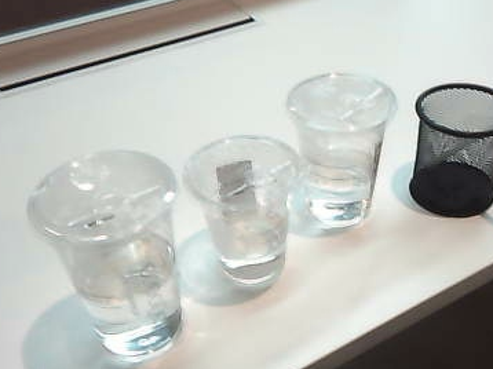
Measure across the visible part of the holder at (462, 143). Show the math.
Real size: about 12.8 cm
Opposite edges: (431, 211), (481, 85)
Apparent size = sqrt((481 - 431)^2 + (211 - 85)^2) = 136 px
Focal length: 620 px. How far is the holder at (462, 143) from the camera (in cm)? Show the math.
Distance from the camera = focal length * real size / apparent size = 620 * 12.8 / 136 = 58.4 cm
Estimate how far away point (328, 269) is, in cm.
55.7
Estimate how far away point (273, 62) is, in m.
0.852
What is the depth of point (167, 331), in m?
0.483
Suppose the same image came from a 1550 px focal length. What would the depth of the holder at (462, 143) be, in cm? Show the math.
Distance from the camera = focal length * real size / apparent size = 1550 * 12.8 / 136 = 145.9 cm
